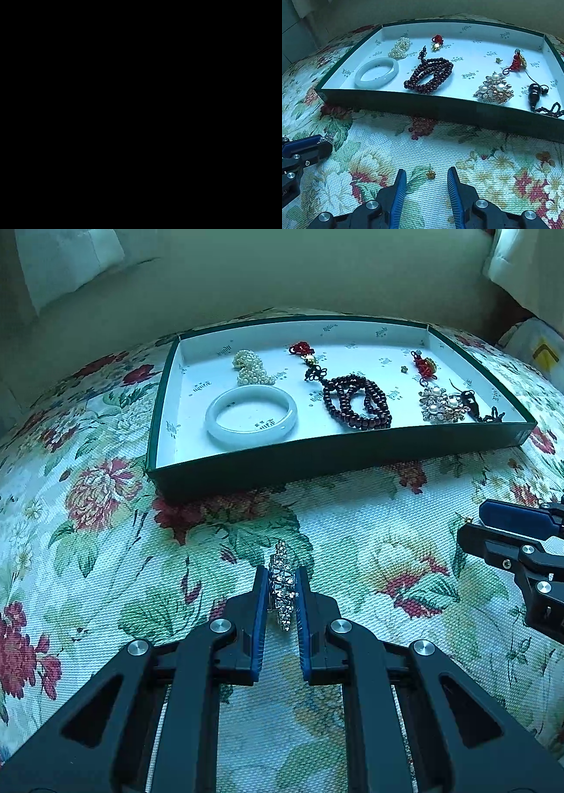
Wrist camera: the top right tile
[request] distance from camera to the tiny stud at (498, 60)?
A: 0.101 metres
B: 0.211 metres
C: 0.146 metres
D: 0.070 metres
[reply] B: 0.211 metres
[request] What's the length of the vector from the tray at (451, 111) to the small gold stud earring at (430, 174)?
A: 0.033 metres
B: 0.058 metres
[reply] B: 0.058 metres
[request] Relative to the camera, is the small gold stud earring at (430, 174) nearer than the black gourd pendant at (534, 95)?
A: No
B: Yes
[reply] B: Yes
